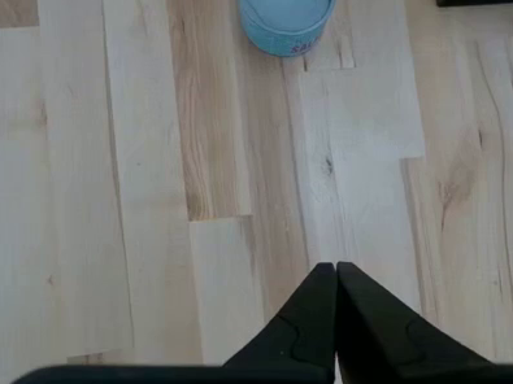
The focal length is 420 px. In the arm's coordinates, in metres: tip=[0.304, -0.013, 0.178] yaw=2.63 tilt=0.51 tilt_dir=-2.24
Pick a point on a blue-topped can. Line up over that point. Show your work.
Blue-topped can: at (285, 0)
Where the gripper would land: (286, 273)
Offset right in the picture ≈ -0.005 m
Offset up in the picture ≈ 0.184 m
Picture right, in the arm's axes = (cos(yaw), sin(yaw)) = (cos(2.63), sin(2.63)) = (-0.872, 0.490)
Picture up, in the arm's axes = (-sin(yaw), cos(yaw)) = (-0.490, -0.872)
Move = offset right * picture right + offset up * picture up = -0.005 * (-0.872, 0.490) + 0.184 * (-0.490, -0.872) = (-0.086, -0.163) m
Target = tip + move = (0.304, -0.013) + (-0.086, -0.163) = (0.218, -0.176) m
Distance to move = sqrt((-0.086)^2 + (-0.163)^2) = 0.184 m
Lined up before the move (within 0.02 m)? 0.184 >= 0.02, so no
